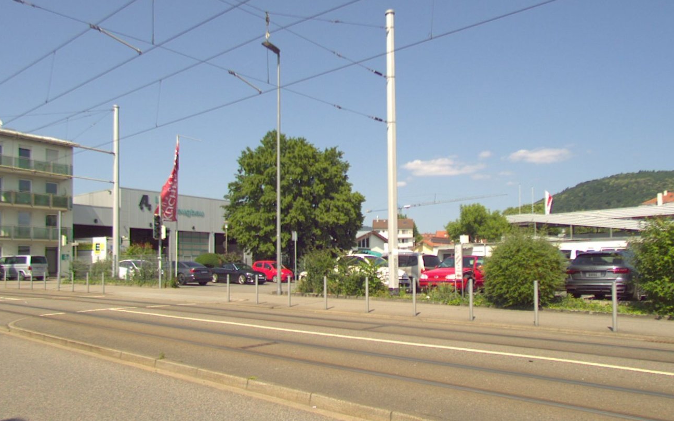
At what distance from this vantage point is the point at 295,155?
42.5 metres

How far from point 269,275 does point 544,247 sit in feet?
88.5

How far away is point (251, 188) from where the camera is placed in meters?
41.7

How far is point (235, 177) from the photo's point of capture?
4731 cm

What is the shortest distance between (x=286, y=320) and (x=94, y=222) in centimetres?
4270

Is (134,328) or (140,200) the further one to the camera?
(140,200)

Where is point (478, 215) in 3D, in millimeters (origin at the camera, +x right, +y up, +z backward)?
(19959, -735, -73727)

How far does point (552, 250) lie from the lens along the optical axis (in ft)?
44.1

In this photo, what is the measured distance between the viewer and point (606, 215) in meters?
71.9

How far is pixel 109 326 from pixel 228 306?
581 centimetres

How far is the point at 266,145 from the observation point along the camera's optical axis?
45112 millimetres

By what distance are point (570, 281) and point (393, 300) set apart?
513cm

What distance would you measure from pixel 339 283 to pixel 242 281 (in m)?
16.3

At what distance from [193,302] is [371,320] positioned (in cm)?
852

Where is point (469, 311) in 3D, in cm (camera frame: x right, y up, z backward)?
(345, -256, -1342)

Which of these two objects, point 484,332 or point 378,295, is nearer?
point 484,332

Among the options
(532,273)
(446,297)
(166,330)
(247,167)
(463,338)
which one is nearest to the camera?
(463,338)

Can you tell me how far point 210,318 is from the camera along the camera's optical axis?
12.3 metres

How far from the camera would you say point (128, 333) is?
9.78 metres

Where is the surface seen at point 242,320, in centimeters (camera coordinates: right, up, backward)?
(-219, -249, -1190)

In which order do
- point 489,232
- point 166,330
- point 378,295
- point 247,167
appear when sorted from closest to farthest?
point 166,330, point 378,295, point 247,167, point 489,232

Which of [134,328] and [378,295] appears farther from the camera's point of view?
[378,295]

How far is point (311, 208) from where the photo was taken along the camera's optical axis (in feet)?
135
